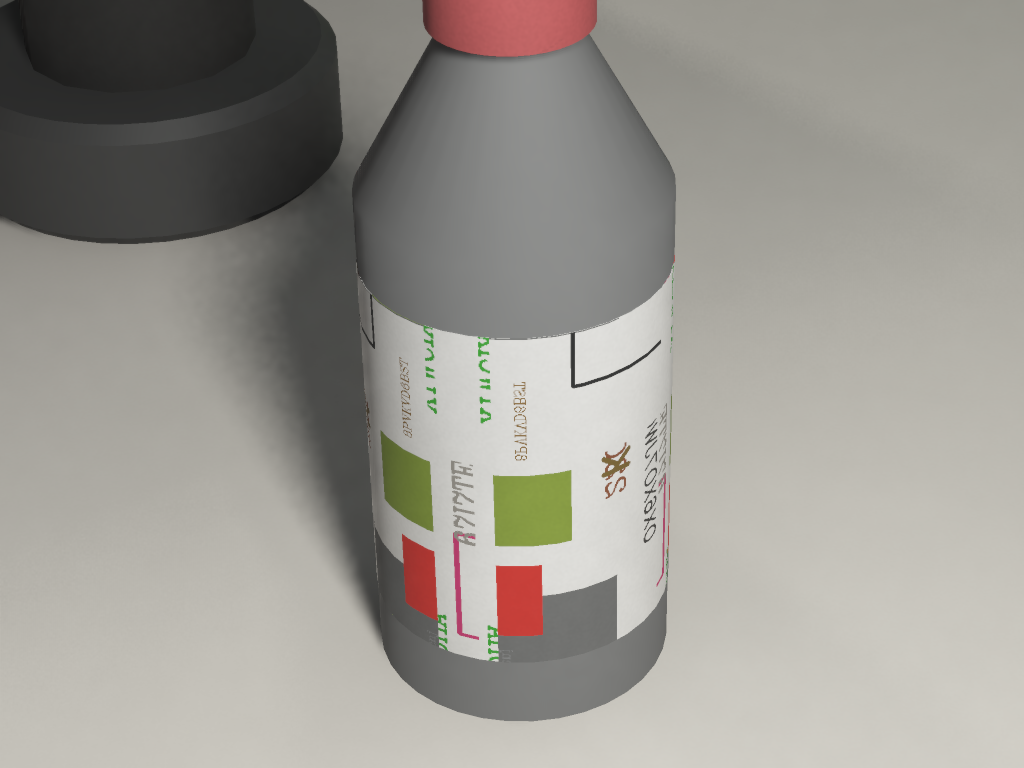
Estimate how far from the lens the bottle at <517, 365> is. (in cm) A rough figure will do. Digits only. Answer: 40
Is the spot at pixel <144, 223> nearer than 30cm to the camera or not? Yes or no? Answer: no
Estimate the camera's range to the spot at pixel <410, 96>. (in cm) A rough figure will do. Digits only. Answer: 40
